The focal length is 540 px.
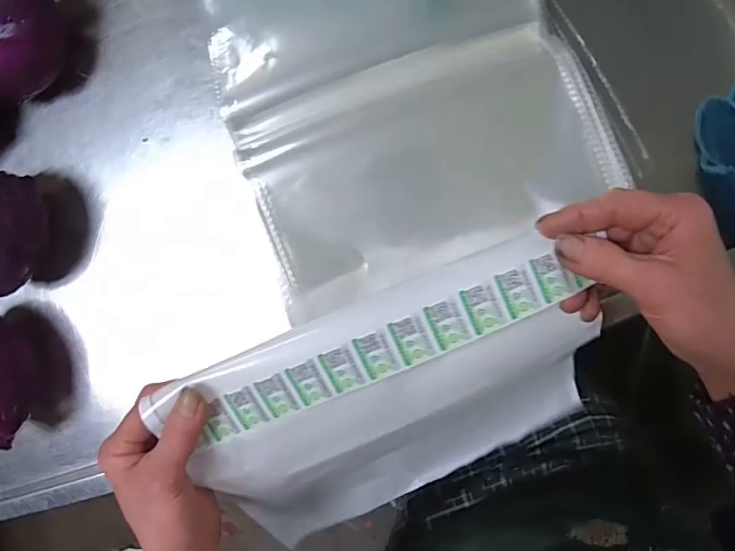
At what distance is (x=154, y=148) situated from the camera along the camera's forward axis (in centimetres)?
43.9

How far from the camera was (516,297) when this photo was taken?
0.886 ft

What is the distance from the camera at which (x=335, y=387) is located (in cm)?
28.5

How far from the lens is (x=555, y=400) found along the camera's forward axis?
0.417 meters

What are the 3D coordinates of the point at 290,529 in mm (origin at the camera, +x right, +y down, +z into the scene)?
(-67, 208, 406)

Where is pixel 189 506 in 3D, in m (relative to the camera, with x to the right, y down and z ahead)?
(-0.107, 0.132, 0.281)

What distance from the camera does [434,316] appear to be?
0.274m

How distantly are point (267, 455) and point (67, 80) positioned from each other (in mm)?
400

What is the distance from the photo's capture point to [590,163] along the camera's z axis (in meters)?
0.362

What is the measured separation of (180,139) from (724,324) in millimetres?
419

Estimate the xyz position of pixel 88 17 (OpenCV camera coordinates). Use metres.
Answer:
(-0.280, -0.254, 0.435)

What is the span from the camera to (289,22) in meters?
0.390

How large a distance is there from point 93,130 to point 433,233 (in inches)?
13.02

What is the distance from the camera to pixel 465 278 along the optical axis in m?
0.273

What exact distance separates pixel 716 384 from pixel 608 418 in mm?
320

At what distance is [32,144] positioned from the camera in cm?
45.1

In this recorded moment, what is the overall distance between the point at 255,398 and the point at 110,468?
106 mm
